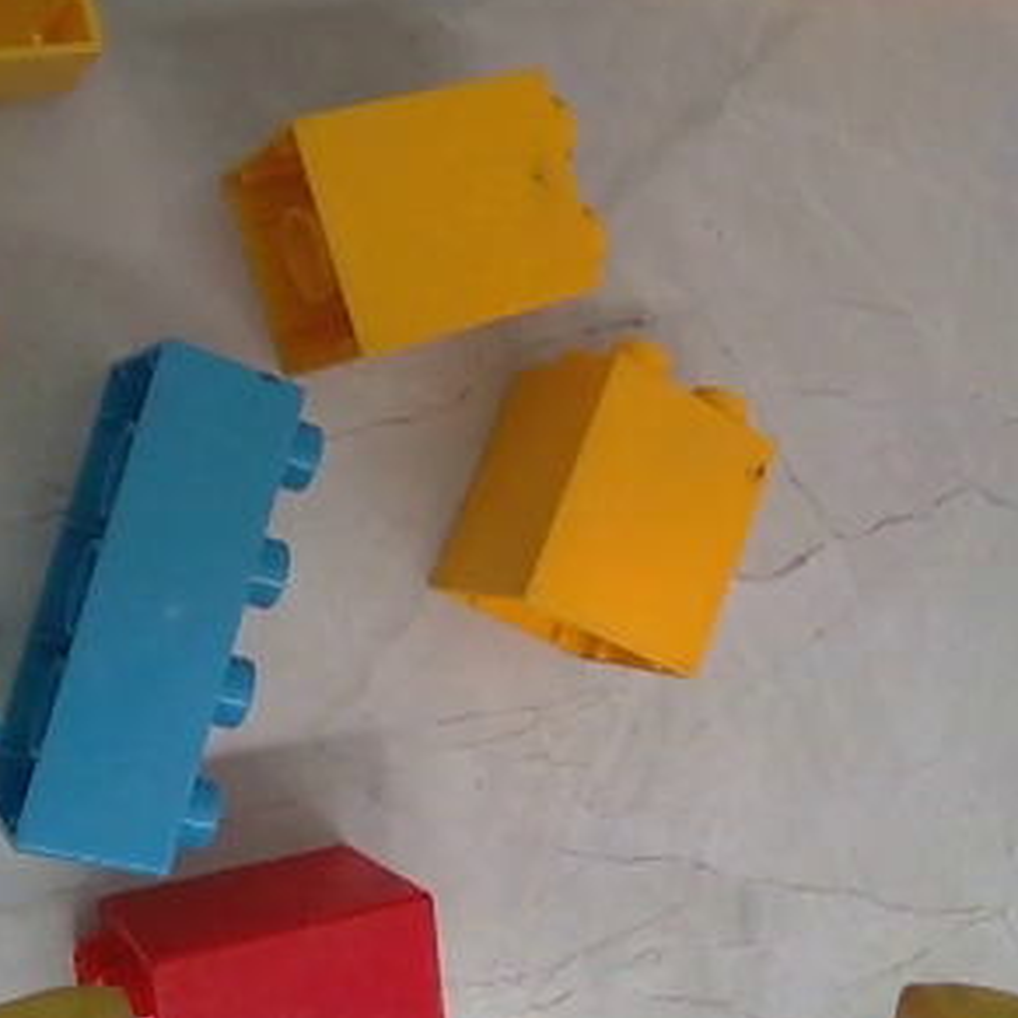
Q1. For an observer opposite the camera and looking at it, does the yellow brick at [617, 484] appear to the right of the red lego at [285, 977]?
A1. no

Q2. If you cut the photo vertically between the yellow brick at [617, 484] and the yellow lego at [407, 222], would the yellow lego at [407, 222] be on the left-hand piece?
A2. yes

Q3. After flipping this image so top swaps with bottom, is the red lego at [285, 977] on the left or right?
A3. left

